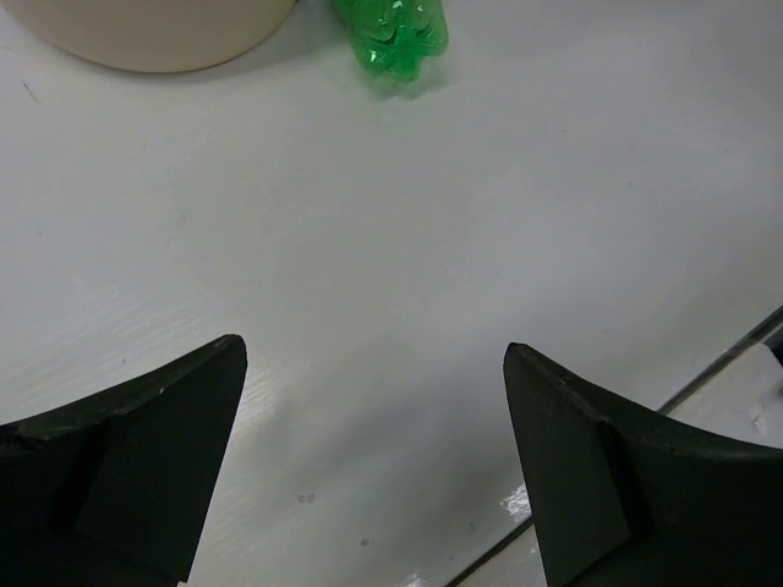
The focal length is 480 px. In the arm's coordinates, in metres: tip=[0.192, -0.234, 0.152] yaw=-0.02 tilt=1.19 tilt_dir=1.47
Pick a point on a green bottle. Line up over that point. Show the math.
Green bottle: at (395, 33)
Going straight down, the gripper lands at: (330, 394)
Offset right in the image ≈ 0.024 m
Offset up in the image ≈ 0.209 m
Image right, in the arm's axes = (cos(yaw), sin(yaw)) = (cos(-0.02), sin(-0.02)) = (1.000, -0.020)
Image up, in the arm's axes = (-sin(yaw), cos(yaw)) = (0.020, 1.000)
Move = offset right * image right + offset up * image up = 0.024 * (1.000, -0.020) + 0.209 * (0.020, 1.000) = (0.028, 0.209) m
Target = tip + move = (0.192, -0.234) + (0.028, 0.209) = (0.220, -0.025) m
Distance to move = sqrt(0.028^2 + 0.209^2) = 0.211 m
Lined up before moving (within 0.02 m)? 0.211 >= 0.02, so no
